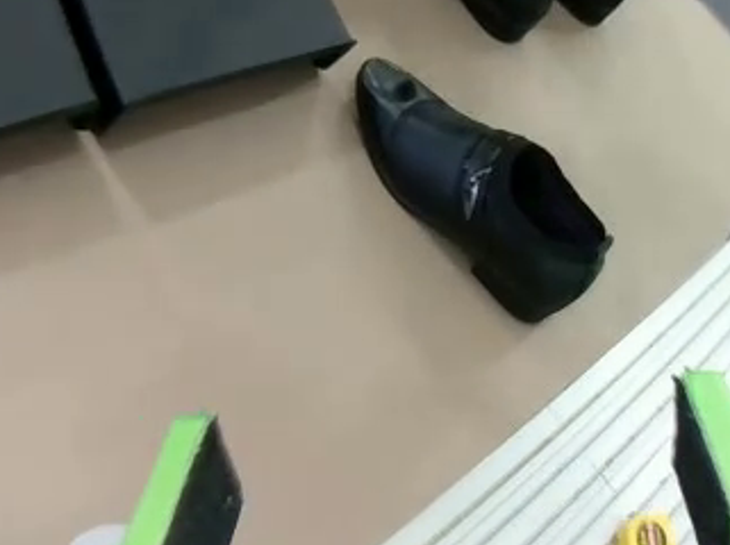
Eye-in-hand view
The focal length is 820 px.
Judging by eye, point <321, 89> is 28.2 inches from the camera.
The camera depth at point <78, 518> is 18.4 inches.
From where the picture was taken, point <39, 196> is about 21.9 inches away.
The distance between the lens and point <114, 516> is 18.8 inches.
From the camera, point <535, 219> is more distant than point <371, 448> by 3.7 inches.
The distance from the camera to point <274, 312> is 23.2 inches.
